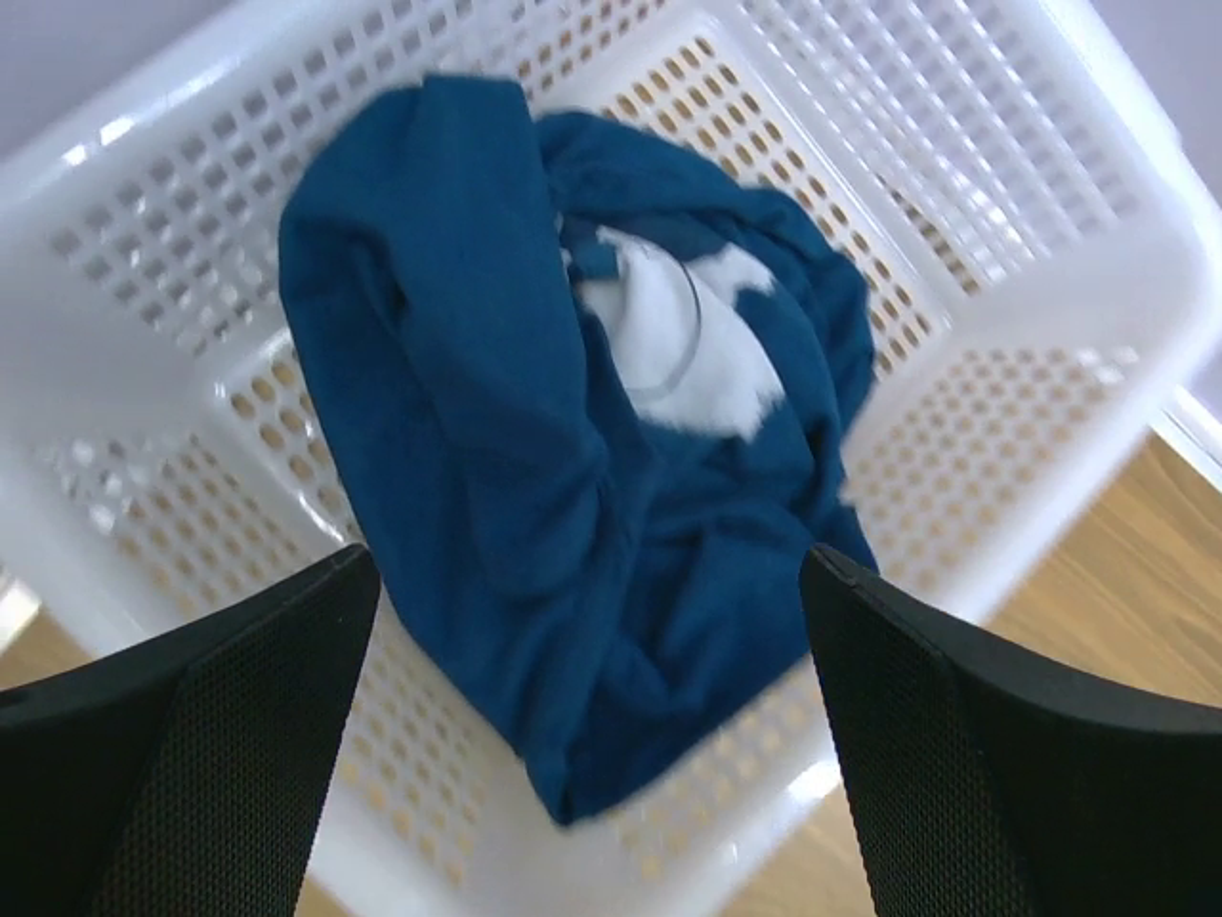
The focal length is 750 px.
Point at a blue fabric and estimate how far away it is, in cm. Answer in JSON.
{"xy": [592, 562], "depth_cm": 24.1}
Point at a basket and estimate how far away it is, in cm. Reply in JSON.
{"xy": [978, 144], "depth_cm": 28.6}
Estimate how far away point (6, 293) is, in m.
0.18
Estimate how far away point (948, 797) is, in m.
0.08
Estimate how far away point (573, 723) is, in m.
0.24
